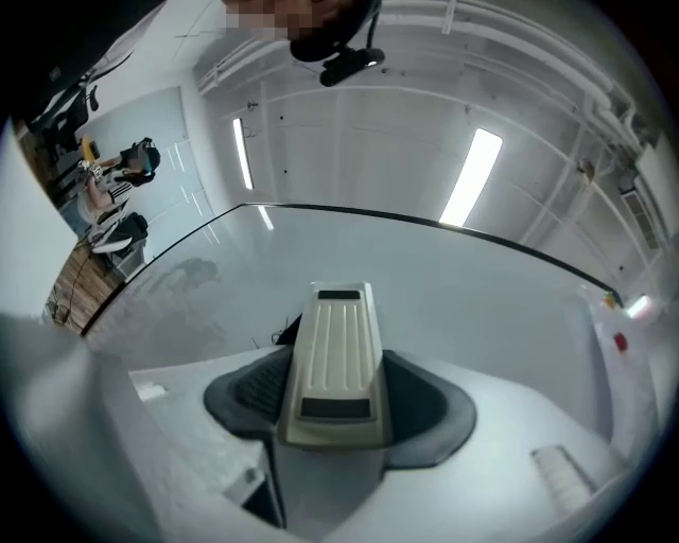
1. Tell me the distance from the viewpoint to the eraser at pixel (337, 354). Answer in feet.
Depth: 0.3 ft.
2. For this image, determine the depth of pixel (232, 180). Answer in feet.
11.1 ft.
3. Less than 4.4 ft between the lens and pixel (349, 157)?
no
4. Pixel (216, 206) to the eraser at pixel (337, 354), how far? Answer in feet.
I get 15.9 ft.
